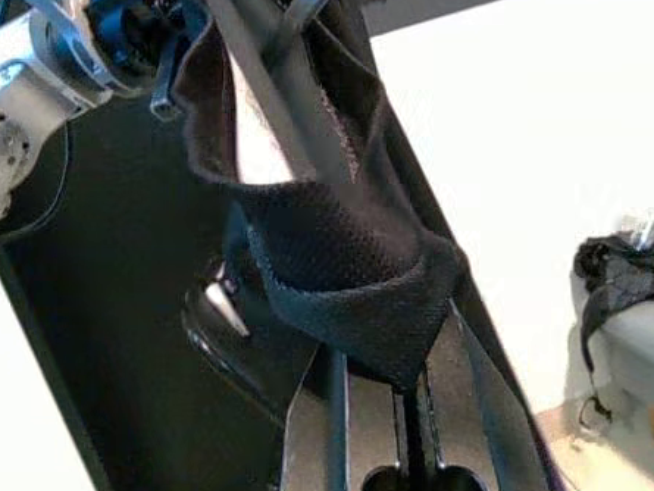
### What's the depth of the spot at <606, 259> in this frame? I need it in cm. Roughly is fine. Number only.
124

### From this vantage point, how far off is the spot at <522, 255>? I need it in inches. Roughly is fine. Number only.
51

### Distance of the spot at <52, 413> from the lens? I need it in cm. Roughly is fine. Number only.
122

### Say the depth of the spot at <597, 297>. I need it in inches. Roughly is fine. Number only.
47

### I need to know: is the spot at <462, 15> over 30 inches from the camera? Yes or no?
Yes.

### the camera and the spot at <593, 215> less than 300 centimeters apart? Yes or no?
Yes.

